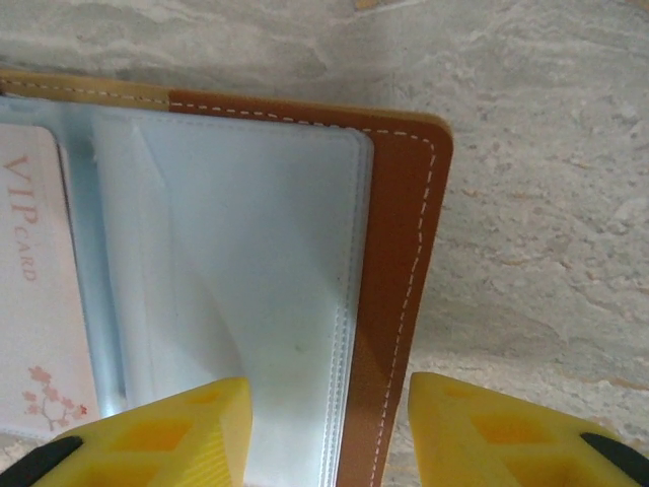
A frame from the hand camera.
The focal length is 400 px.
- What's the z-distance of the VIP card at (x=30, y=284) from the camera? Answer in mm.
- 98 mm
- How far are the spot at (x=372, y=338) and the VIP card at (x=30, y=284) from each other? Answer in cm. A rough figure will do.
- 9 cm
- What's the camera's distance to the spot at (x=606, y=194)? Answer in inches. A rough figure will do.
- 4 in
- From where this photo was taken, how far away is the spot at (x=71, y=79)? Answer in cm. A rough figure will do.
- 8 cm
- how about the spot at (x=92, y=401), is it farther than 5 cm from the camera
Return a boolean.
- true
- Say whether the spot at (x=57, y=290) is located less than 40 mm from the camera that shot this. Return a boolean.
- false
